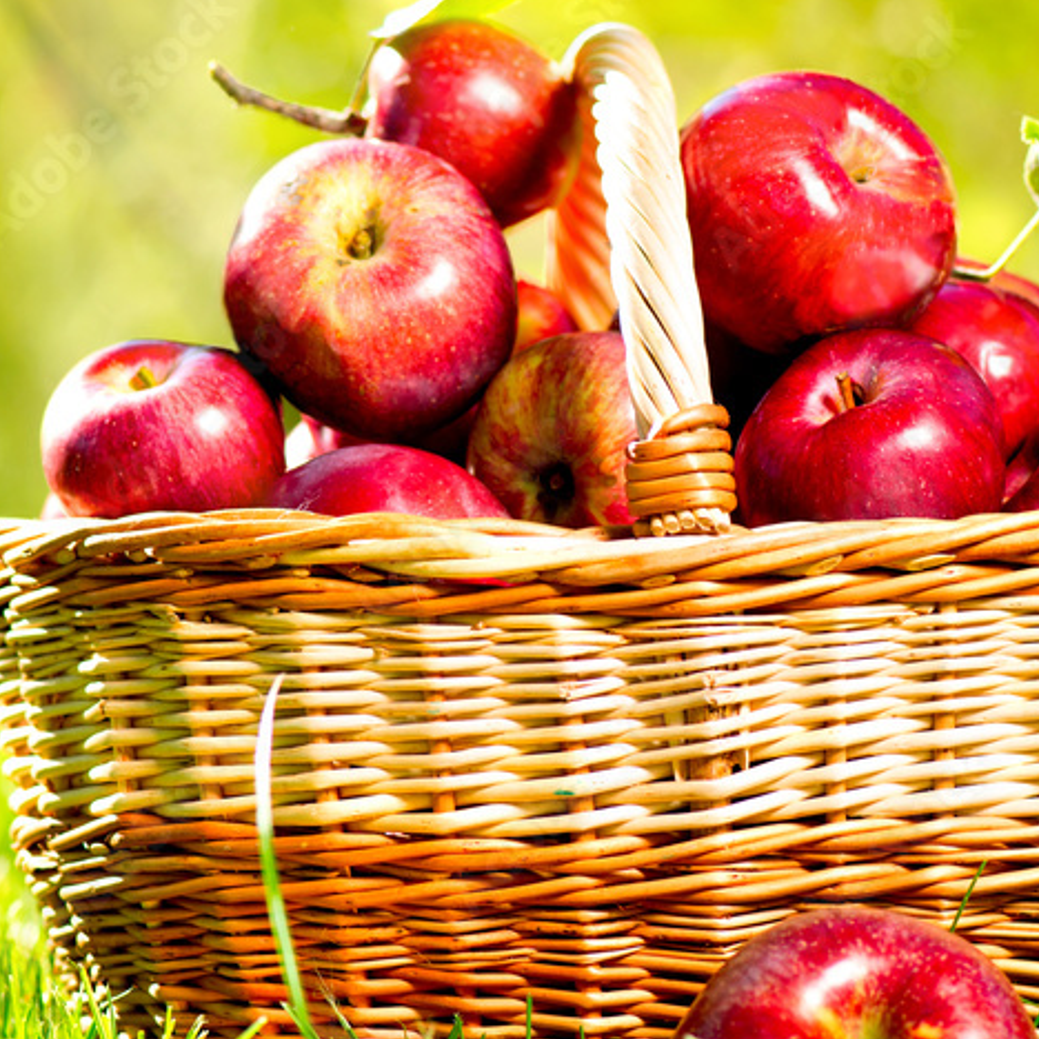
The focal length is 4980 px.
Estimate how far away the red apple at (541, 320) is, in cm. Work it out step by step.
Opposite edges: (521, 279), (521, 352)
Actual span ≈ 2.1 cm
Apparent span = 352 − 279 = 73 px
Depth = focal length × actual span ÷ apparent span = 4980 × 2.1 ÷ 73 = 143.3 cm
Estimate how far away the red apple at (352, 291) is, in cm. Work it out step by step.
Opposite edges: (368, 139), (368, 439)
Actual span ≈ 8.1 cm
Apparent span = 439 − 139 = 300 px
Depth = focal length × actual span ÷ apparent span = 4980 × 8.1 ÷ 300 = 134.5 cm
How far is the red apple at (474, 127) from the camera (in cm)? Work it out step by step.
Opposite edges: (375, 51), (562, 178)
Actual span ≈ 6.4 cm
Apparent span = √((562 − 375)² + (178 − 51)²) = 226 px
Depth = focal length × actual span ÷ apparent span = 4980 × 6.4 ÷ 226 = 141.0 cm
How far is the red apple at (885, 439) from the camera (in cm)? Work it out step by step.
Opposite edges: (733, 451), (1003, 450)
Actual span ≈ 7.1 cm
Apparent span = √((1003 − 733)² + (451 − 450)²) = 270 px
Depth = focal length × actual span ÷ apparent span = 4980 × 7.1 ÷ 270 = 131.0 cm
